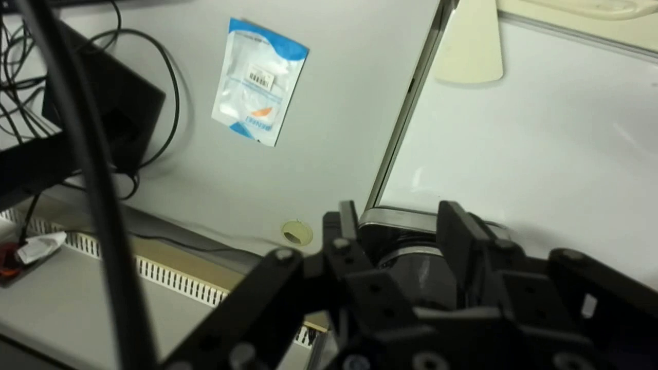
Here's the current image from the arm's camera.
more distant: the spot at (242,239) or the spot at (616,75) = the spot at (242,239)
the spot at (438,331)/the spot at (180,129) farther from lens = the spot at (180,129)
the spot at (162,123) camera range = 31.3 inches
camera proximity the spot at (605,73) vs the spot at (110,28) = the spot at (605,73)
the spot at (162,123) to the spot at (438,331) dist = 32.3 inches
